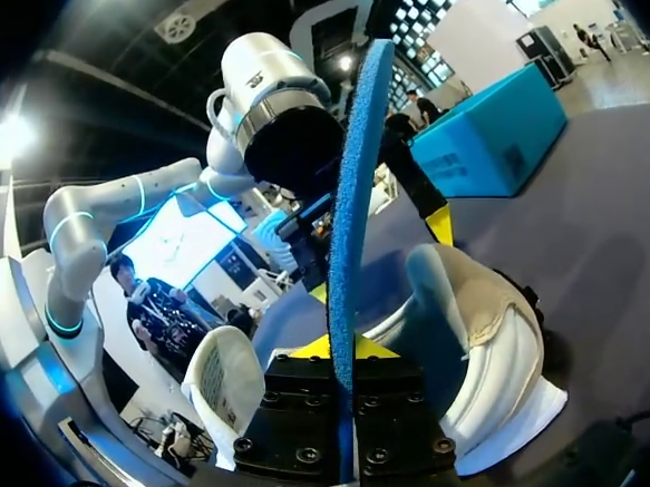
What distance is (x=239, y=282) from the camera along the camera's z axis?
445.3 cm

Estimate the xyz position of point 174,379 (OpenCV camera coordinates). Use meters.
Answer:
(-2.029, 1.747, 2.229)

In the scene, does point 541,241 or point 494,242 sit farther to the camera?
point 494,242

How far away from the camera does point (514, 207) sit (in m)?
0.236

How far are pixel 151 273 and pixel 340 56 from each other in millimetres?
7150

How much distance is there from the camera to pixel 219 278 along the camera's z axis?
4.292 m

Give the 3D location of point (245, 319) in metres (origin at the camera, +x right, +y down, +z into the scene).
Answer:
(-1.322, 1.235, 3.582)

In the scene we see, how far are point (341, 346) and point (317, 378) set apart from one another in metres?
0.015

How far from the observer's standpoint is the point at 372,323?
29.8 cm

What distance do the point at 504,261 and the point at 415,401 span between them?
0.208 m

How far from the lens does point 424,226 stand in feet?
1.398

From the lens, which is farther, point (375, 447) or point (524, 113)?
point (524, 113)

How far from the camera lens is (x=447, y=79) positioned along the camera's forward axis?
15.166ft

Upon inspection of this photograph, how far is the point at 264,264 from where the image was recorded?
442.8 centimetres

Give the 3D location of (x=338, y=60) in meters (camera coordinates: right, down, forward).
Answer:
(0.257, -5.470, 5.454)

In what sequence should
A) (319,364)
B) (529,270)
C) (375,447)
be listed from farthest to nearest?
1. (529,270)
2. (319,364)
3. (375,447)

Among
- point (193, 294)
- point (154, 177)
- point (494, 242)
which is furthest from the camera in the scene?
point (193, 294)

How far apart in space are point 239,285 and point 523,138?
15.661 feet

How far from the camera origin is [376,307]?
0.327 meters

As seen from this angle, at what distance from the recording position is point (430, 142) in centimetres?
35.6

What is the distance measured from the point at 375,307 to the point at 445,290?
260 mm

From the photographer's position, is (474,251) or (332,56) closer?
(474,251)

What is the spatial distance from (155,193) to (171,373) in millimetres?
3024
